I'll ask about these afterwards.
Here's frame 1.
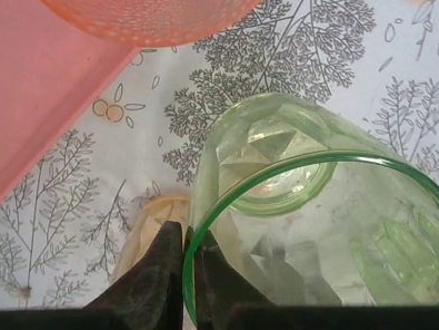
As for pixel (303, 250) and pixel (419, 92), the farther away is pixel (419, 92).
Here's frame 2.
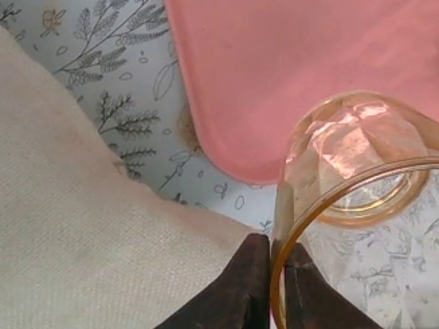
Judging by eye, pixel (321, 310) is 8.8 centimetres from the camera.
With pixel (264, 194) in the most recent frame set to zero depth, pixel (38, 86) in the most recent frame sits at -8.7 centimetres.
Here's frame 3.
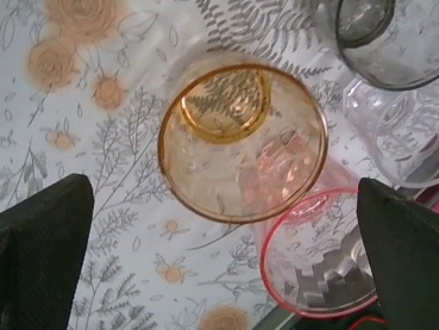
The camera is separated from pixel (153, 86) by 29.9 centimetres.
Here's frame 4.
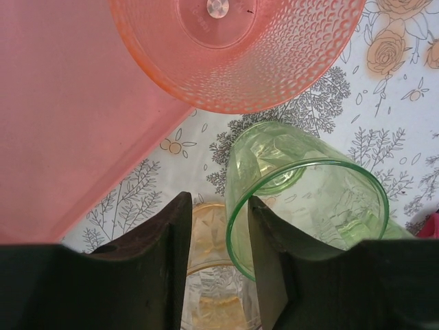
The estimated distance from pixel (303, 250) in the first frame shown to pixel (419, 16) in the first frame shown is 12.8 centimetres.
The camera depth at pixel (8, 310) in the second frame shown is 19.4 centimetres.
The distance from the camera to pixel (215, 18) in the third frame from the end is 27.6 centimetres.
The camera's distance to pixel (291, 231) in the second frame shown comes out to 12.5 centimetres.
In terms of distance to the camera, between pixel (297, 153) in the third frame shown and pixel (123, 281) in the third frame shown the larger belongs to pixel (123, 281) in the third frame shown.
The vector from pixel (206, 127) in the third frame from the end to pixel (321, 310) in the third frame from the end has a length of 20.7 centimetres.
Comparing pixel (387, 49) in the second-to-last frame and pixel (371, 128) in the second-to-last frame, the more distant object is pixel (371, 128) in the second-to-last frame.
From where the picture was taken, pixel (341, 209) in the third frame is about 35.2 centimetres away.
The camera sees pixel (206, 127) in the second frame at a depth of 28.8 centimetres.
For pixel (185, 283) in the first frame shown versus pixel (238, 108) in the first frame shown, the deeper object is pixel (238, 108) in the first frame shown.
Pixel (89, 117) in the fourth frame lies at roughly 18.8 centimetres from the camera.
